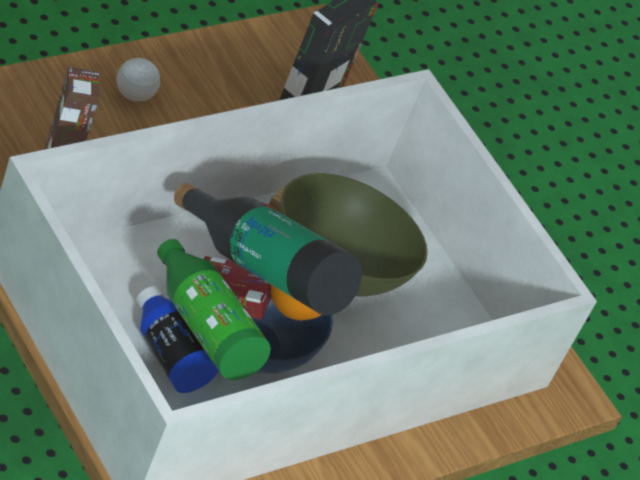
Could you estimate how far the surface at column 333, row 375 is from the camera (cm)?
~266 cm
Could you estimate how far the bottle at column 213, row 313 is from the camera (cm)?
~267 cm
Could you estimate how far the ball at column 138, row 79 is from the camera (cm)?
~306 cm
